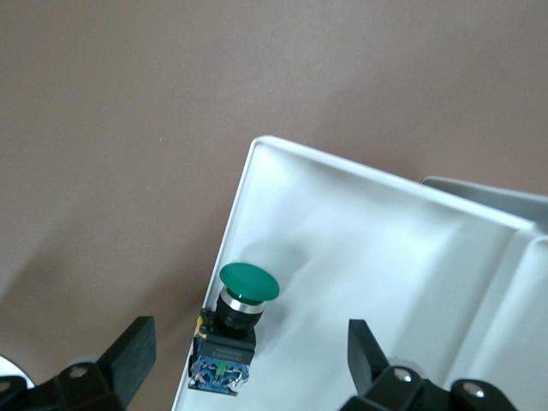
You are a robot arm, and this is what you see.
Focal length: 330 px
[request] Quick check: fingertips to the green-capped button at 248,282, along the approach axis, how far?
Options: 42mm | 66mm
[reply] 42mm
